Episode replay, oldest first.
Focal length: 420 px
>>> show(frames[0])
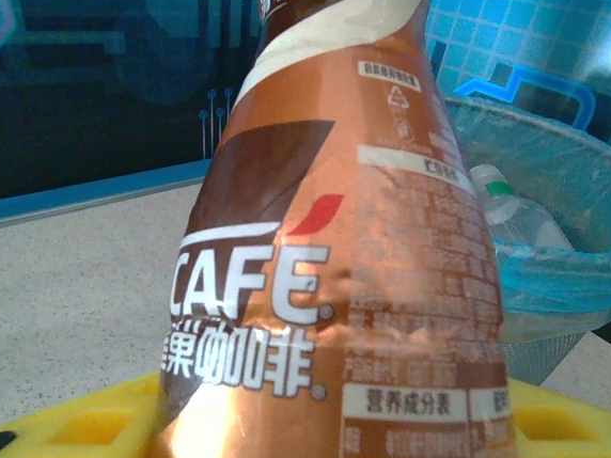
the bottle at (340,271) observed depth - 5 centimetres.
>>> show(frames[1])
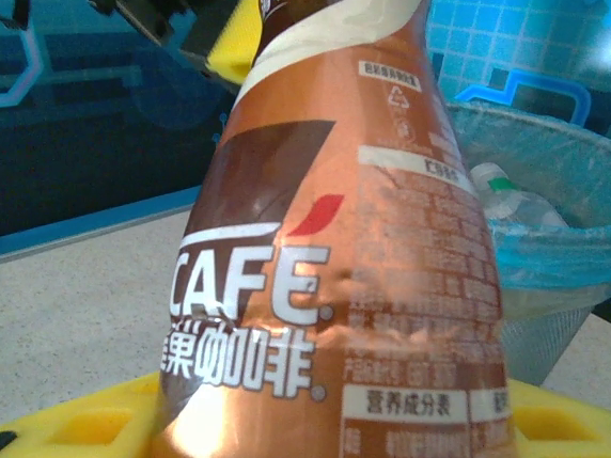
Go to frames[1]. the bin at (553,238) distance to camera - 22 centimetres.
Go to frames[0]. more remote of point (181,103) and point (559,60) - Point (181,103).
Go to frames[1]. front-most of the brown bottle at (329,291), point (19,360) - The brown bottle at (329,291).
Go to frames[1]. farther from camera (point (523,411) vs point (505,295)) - Point (505,295).
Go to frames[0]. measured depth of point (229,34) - 78 centimetres.
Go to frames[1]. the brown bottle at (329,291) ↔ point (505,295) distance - 22 centimetres.
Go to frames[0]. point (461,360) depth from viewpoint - 5 centimetres.
